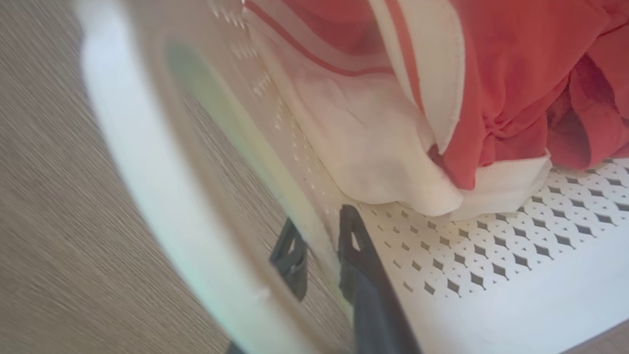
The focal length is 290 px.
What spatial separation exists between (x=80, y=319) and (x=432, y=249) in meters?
0.301

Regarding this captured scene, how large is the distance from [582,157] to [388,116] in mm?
125

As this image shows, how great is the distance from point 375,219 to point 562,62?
118mm

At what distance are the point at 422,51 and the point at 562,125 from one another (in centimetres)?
14.2

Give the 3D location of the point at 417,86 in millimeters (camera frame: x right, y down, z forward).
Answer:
(34, -30, 93)

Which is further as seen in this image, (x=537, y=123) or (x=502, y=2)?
(x=537, y=123)

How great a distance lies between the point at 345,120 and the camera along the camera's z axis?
141 mm

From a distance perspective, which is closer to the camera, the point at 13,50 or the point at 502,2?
the point at 502,2

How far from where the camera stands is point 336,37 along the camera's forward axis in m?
0.117

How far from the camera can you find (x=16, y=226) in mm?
219

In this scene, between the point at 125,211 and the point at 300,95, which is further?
the point at 125,211

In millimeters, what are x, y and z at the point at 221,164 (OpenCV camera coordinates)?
(-67, -9, 213)

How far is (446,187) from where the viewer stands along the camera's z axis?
127 mm

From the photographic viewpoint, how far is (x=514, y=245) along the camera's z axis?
0.140 meters

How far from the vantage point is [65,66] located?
0.601 ft

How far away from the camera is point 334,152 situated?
14.8 cm

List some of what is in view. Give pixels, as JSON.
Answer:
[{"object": "white side handle", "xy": [151, 181]}]

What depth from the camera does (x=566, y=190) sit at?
15.0 cm
